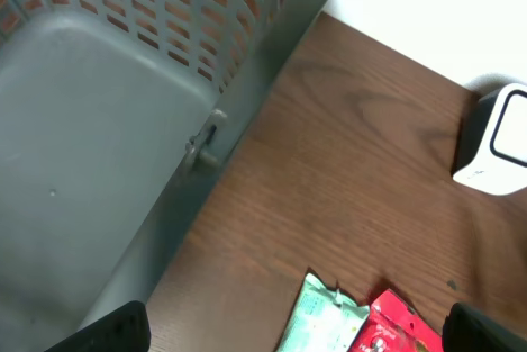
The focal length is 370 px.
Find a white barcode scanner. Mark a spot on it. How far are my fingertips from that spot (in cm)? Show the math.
Where the fingertips would meet: pixel (290, 323), depth ≈ 9.5 cm
White barcode scanner: pixel (507, 132), depth ≈ 44.4 cm
Forward = object depth - fingertip depth = 44.4 - 9.5 = 34.9 cm
Right of the fingertips ≈ 26.3 cm
Down from the fingertips ≈ -10.9 cm
Straight-line distance = √(forward² + right² + down²) = √(34.9² + 26.3² + (-10.9)²) = 45.0 cm
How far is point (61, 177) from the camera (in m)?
0.364
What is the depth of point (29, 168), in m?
0.357
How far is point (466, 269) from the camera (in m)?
0.479
